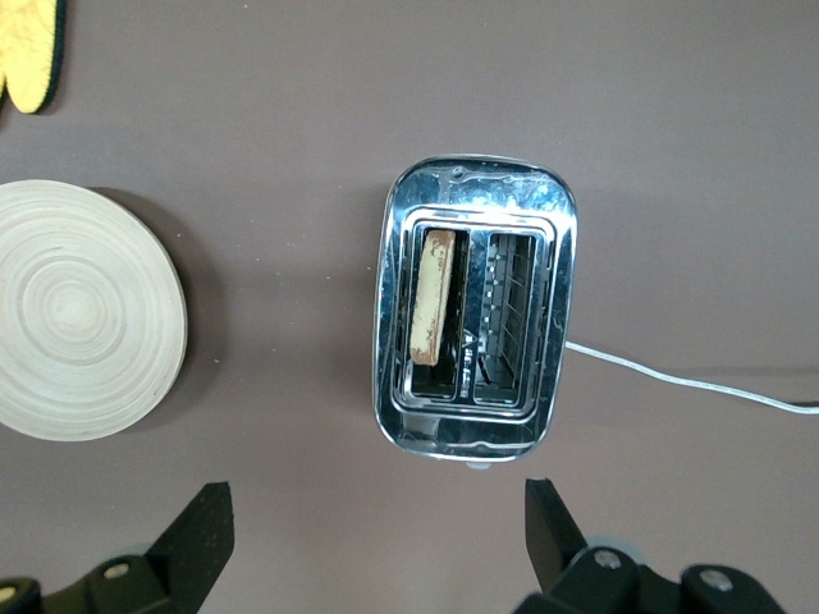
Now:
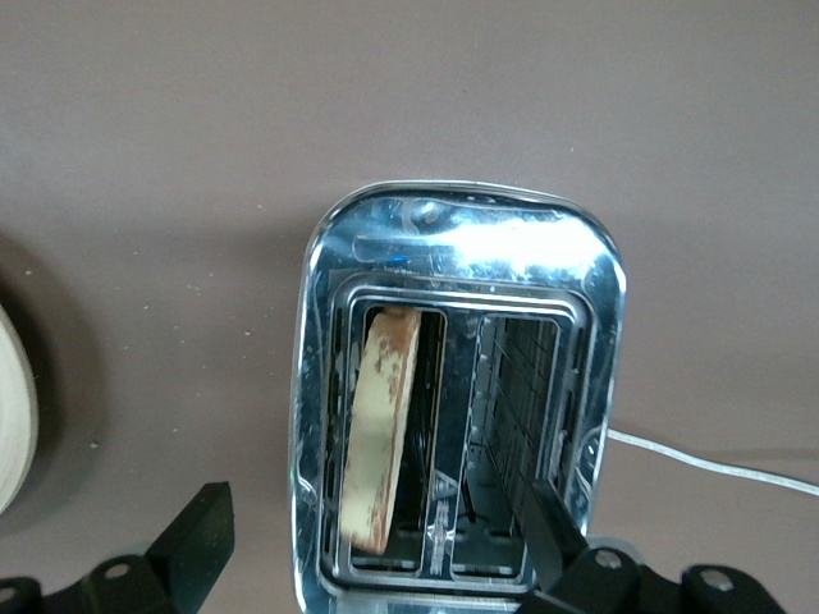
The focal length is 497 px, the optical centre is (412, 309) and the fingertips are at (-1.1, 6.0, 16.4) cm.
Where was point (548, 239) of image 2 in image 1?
[529, 187]
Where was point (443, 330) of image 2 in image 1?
[468, 242]
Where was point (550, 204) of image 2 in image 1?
[531, 166]
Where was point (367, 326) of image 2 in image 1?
[424, 238]
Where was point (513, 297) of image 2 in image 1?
[510, 221]
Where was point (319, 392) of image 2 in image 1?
[394, 280]
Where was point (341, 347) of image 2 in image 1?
[407, 253]
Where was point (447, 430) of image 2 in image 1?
[471, 303]
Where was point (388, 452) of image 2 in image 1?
[438, 297]
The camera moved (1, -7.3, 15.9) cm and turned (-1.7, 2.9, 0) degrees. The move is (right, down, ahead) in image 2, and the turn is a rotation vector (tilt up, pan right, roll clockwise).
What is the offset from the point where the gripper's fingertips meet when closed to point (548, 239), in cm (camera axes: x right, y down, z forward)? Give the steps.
Match in image 1: (529, 187)
Lens distortion: small
With the camera's turn undone = (529, 187) rotated by (1.7, -2.9, 0) degrees = (504, 173)
Shift in y = 173 - 239 = -66 px
Pixels from centre = 173 - 309 = -136 px
Depth = (focal length × move down - pixels from centre × move ahead) / shift = (497 × (-7.3) - (-136) × 15.9) / (-66) = (-3628.1 - (-2162.4)) / (-66) = -1465.7 / (-66) = 22.2 cm
Right of the camera = (x - centre x) × depth / focal length = (548 - 412) × 22.2 / 497 = 6.1 cm
Down from the camera = (y - centre y) × depth / focal length = (239 - 309) × 22.2 / 497 = -3.1 cm
From the fingertips = (right, down, depth) - fingertips = (6.1, -3.1, 22.2) - (-1.1, 6.0, 16.4) = (7.2, -9.1, 5.8) cm
Would the fingertips close on that exact spot? no
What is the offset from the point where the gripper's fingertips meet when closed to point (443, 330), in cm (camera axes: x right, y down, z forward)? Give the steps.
Match in image 1: (468, 242)
Lens distortion: small
With the camera's turn undone = (468, 242) rotated by (1.7, -2.9, 0) degrees = (443, 227)
Shift in y = 227 - 330 = -103 px
Pixels from centre = 227 - 309 = -82 px
Depth = (focal length × move down - pixels from centre × move ahead) / shift = (497 × (-7.3) - (-82) × 15.9) / (-103) = (-3628.1 - (-1303.8)) / (-103) = -2324.3 / (-103) = 22.6 cm
Right of the camera = (x - centre x) × depth / focal length = (443 - 412) × 22.6 / 497 = 1.4 cm
Down from the camera = (y - centre y) × depth / focal length = (330 - 309) × 22.6 / 497 = 1.0 cm
From the fingertips = (right, down, depth) - fingertips = (1.4, 1.0, 22.6) - (-1.1, 6.0, 16.4) = (2.5, -5.0, 6.2) cm
Would the fingertips close on that exact spot? no
